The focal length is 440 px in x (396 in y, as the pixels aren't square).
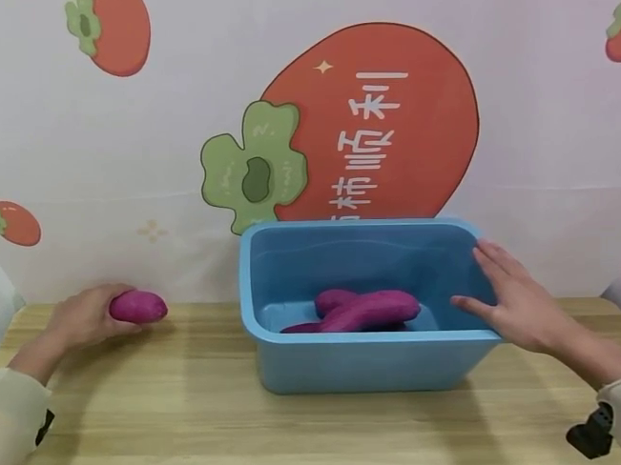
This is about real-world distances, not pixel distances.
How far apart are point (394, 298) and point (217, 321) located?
0.901 feet

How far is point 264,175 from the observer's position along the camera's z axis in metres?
0.572

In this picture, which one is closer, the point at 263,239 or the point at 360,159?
the point at 360,159

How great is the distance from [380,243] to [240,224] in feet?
0.694

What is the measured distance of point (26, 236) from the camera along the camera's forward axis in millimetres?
562

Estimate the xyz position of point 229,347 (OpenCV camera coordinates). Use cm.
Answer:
(-12.1, 19.3, 65.3)

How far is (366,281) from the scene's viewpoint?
72.3cm

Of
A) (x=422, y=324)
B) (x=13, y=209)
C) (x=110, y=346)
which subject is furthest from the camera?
(x=422, y=324)

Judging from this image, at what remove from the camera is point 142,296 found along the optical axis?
60.7 centimetres

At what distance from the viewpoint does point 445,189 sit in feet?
2.071

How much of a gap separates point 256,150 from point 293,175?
0.222 feet

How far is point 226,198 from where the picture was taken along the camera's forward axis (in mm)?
580

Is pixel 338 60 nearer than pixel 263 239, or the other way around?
pixel 338 60

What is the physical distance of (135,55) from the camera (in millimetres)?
406

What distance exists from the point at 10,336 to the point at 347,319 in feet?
1.701

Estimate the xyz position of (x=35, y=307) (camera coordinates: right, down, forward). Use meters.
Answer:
(-0.460, 0.138, 0.686)

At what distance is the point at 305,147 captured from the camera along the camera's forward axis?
1.808 ft

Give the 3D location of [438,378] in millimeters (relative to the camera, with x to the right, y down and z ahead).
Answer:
(172, 218, 613)

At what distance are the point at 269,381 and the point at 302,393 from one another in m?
0.053

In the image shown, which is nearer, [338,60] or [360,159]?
[338,60]

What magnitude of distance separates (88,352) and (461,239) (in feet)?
1.932

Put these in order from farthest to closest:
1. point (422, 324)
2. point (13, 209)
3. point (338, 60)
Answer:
point (422, 324) > point (13, 209) > point (338, 60)

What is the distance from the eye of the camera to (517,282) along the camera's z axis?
533mm
